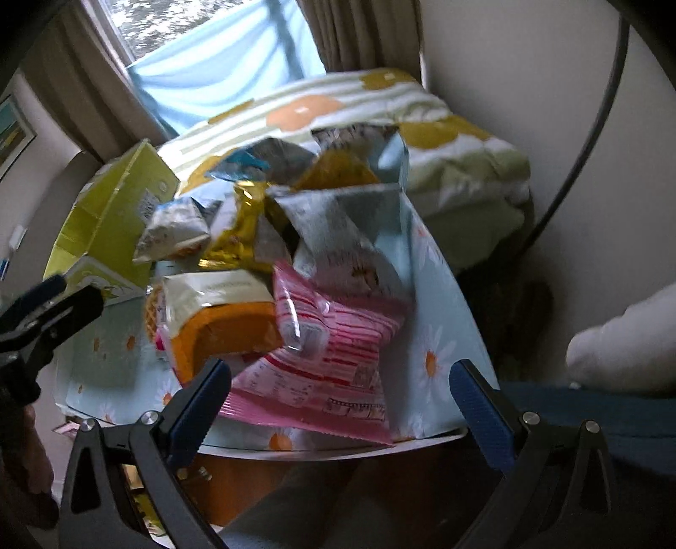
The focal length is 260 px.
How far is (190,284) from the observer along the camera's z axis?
0.193m

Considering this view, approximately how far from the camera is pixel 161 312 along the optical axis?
0.250 meters

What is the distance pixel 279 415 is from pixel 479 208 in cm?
57.0

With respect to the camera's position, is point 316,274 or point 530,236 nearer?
point 316,274

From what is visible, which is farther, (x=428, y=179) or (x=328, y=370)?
(x=428, y=179)

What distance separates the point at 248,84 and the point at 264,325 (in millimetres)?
1605

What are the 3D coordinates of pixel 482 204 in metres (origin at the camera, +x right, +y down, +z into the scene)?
(0.326, -0.192, 0.500)

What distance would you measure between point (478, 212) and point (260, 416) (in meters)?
0.584

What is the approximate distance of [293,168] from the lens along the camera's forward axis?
329mm

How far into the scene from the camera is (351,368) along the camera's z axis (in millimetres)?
155

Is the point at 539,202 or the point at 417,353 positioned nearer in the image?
the point at 417,353

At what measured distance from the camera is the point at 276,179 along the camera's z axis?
315 millimetres

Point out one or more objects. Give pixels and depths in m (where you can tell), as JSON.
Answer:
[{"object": "pink striped packet", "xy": [333, 363], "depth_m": 0.151}, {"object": "dark cable", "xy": [598, 129]}, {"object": "gold packet", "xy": [240, 228], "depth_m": 0.220}, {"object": "open yellow-green box", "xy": [109, 216]}, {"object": "daisy-print cloth", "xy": [431, 363], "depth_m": 0.173}, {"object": "cream-and-orange packet", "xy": [219, 313], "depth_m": 0.179}]

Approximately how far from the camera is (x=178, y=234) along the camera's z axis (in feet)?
0.857

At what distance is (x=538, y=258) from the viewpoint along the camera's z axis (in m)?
0.605

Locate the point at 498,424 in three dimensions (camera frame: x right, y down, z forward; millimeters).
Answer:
(51, 43, 63)

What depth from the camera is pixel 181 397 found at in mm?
74

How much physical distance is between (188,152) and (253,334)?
3.688ft
